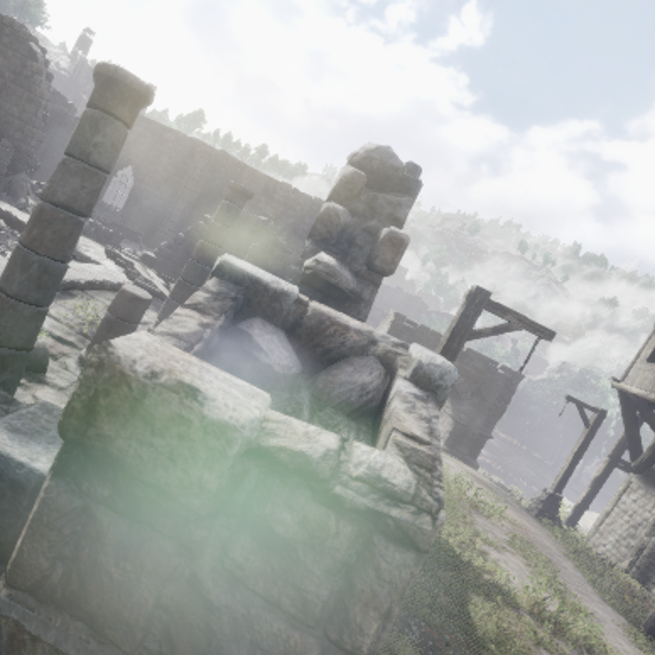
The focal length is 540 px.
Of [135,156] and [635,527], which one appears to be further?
[135,156]

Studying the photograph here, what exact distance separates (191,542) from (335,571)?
52 cm

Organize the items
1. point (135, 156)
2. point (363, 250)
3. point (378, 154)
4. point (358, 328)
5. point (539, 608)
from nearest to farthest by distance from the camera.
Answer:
point (358, 328) < point (363, 250) < point (378, 154) < point (539, 608) < point (135, 156)

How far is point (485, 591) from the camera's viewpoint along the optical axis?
404 inches

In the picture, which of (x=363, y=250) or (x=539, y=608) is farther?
(x=539, y=608)

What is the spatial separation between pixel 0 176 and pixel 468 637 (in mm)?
20299

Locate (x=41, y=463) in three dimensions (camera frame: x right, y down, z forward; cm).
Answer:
(-131, 62, 235)

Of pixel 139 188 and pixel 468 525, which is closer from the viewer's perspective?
pixel 468 525

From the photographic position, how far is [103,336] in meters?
8.44

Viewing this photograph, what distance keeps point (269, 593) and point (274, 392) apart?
36.4 inches

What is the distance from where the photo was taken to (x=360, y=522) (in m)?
1.95

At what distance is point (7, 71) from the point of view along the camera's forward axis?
68.6 ft

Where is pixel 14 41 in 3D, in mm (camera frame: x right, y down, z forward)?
(-13478, -12365, 20798)

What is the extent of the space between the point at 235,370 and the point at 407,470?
0.98 m

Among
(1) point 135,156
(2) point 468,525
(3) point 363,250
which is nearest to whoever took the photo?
(3) point 363,250

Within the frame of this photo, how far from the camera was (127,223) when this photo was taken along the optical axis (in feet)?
102

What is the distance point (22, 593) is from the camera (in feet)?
6.39

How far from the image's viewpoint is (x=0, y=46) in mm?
20845

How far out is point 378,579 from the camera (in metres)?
1.97

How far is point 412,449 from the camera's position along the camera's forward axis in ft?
7.33

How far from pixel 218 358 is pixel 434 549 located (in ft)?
32.5

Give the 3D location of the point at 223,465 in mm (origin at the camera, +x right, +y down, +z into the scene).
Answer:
(-375, 480, 1900)

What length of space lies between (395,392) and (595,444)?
71449mm
